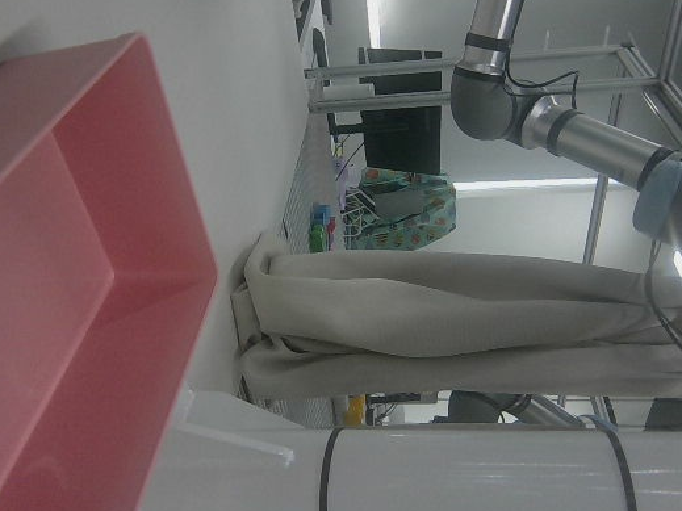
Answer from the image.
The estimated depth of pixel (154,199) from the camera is 511 mm.
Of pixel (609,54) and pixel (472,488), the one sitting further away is pixel (609,54).
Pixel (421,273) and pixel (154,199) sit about 557 mm from each other.
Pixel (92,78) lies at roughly 354 mm from the camera.
